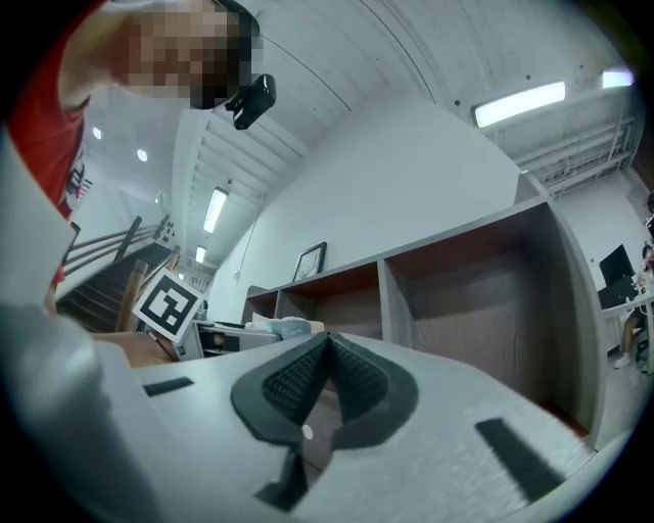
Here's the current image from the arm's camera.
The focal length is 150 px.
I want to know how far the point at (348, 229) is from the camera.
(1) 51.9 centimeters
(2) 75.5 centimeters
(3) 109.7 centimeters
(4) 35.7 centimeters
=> 1
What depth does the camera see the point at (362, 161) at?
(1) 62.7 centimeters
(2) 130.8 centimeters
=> 1
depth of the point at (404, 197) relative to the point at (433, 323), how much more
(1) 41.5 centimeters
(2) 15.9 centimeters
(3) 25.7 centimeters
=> 2
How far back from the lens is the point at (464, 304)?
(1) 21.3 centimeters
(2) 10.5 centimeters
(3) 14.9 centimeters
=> 1
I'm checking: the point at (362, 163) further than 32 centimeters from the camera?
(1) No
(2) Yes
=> 2
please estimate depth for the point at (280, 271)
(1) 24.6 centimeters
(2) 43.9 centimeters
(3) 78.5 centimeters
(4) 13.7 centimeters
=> 3
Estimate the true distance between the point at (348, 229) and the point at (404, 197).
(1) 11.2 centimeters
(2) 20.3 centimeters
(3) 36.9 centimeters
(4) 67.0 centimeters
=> 2
